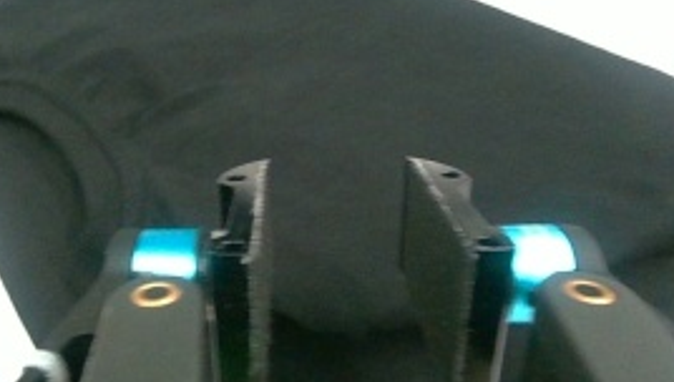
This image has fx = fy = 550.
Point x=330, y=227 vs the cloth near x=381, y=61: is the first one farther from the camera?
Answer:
Nope
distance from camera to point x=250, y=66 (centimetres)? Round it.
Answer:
26cm
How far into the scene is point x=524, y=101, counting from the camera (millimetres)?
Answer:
235mm
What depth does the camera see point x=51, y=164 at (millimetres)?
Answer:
214mm
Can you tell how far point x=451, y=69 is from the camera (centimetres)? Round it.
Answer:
25cm
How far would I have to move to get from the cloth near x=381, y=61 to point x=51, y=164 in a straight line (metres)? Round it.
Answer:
0.15m
